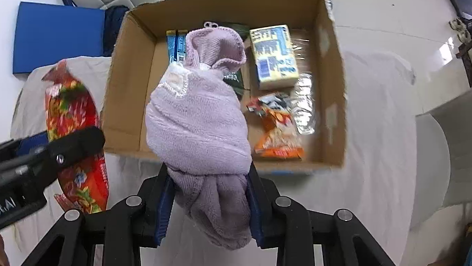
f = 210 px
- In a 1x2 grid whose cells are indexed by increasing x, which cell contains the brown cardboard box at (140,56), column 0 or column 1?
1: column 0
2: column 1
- 1
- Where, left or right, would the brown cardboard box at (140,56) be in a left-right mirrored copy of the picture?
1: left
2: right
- 2
